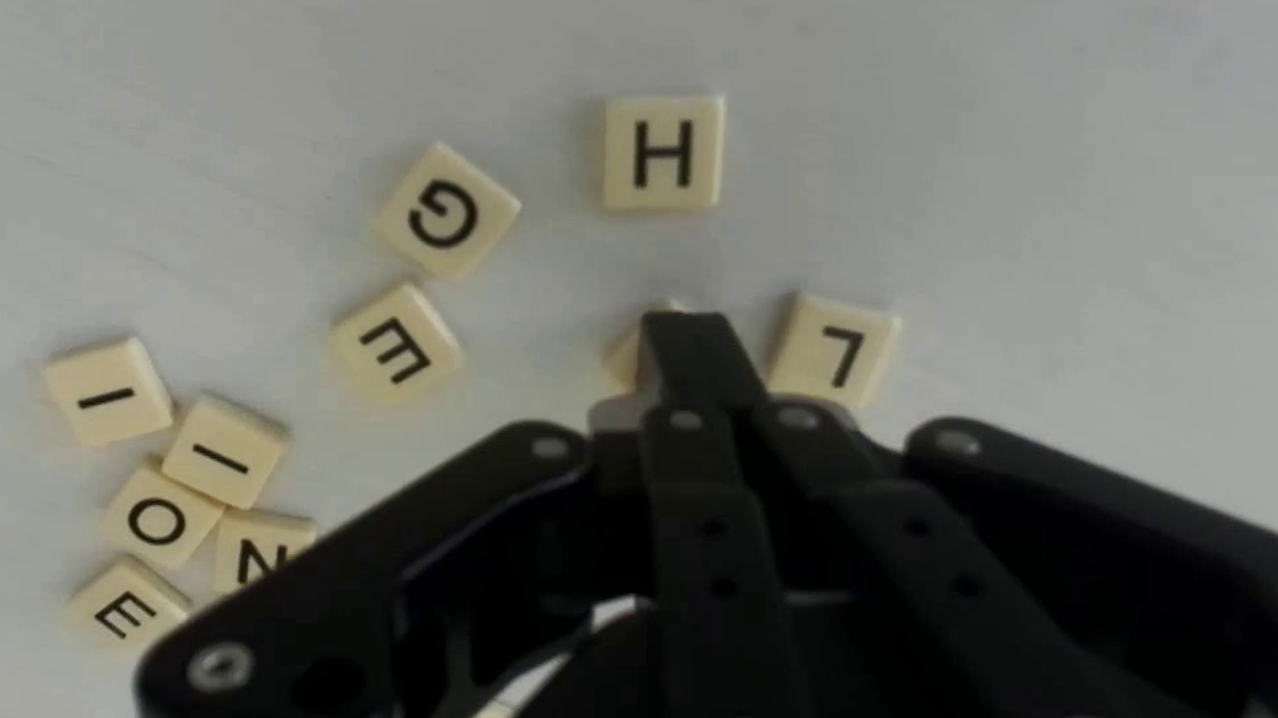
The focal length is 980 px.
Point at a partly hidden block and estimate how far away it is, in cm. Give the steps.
Position in the image: (837, 339)
Edges: (781, 340), (885, 366)
Apparent span = sqrt((885 - 781)^2 + (366 - 340)^2) = 107 px
Actual span: about 2.0 cm
Depth = focal length * actual span / apparent span = 980 * 2.0 / 107 = 18.3 cm
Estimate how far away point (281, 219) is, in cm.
16.7
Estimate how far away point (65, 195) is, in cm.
16.6
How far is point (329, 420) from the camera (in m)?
0.183
